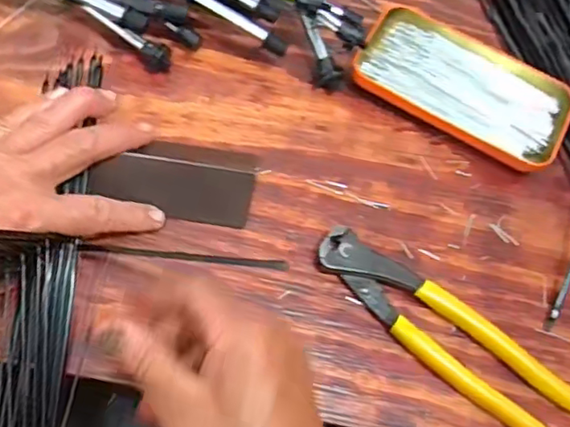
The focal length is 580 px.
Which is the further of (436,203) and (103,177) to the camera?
(436,203)

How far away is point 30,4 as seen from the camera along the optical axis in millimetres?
403

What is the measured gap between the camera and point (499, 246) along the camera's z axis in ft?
1.327

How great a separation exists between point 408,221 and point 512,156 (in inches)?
3.41

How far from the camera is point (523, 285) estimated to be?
1.303 ft

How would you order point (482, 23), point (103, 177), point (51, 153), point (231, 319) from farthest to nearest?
point (482, 23) > point (103, 177) > point (51, 153) > point (231, 319)

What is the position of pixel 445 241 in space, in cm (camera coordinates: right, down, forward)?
(9.9, 1.6, 39.6)

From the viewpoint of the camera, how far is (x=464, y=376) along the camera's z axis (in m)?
0.356

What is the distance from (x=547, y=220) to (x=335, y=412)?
0.198 meters

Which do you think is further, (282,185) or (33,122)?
(282,185)

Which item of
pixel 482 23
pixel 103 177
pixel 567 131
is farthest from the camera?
pixel 482 23

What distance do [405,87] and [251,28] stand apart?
0.121m

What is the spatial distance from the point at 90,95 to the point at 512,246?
0.285 metres

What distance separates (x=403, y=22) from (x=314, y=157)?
0.139 m

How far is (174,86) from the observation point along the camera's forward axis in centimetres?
40.0

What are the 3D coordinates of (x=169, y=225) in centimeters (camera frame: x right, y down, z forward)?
(-7.5, 0.7, 36.1)

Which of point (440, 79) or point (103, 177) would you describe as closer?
point (103, 177)

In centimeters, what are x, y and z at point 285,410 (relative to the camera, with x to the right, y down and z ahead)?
(-0.2, 8.4, 25.6)

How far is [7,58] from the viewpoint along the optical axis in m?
0.380

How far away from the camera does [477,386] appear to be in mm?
355

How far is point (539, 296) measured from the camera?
397mm

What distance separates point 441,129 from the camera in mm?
426

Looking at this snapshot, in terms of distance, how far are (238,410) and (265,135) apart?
0.204 meters
